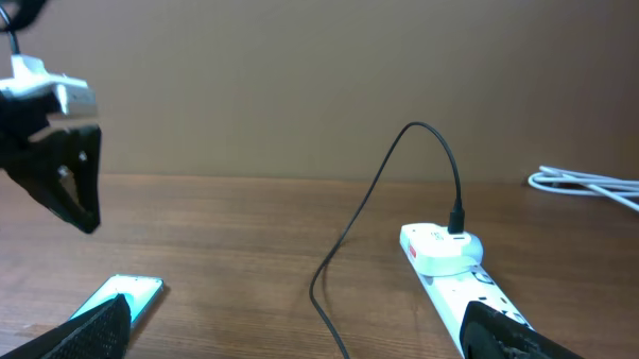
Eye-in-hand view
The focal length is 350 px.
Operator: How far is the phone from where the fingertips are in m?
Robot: 0.327 m
